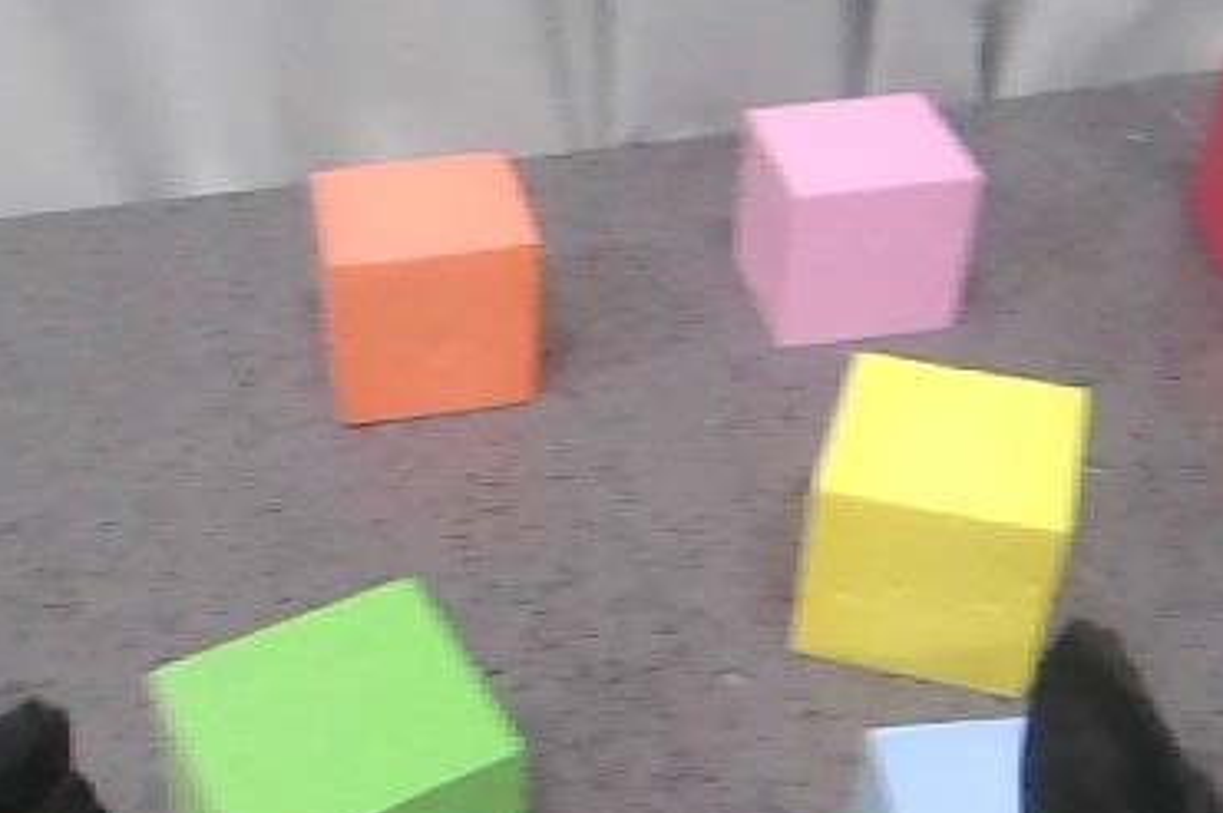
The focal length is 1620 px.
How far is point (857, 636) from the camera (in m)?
0.428
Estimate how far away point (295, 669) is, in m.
0.348
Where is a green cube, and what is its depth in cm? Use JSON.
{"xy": [345, 745], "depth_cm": 33.2}
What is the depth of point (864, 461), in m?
0.407
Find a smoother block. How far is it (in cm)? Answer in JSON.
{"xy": [940, 513], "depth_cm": 39.5}
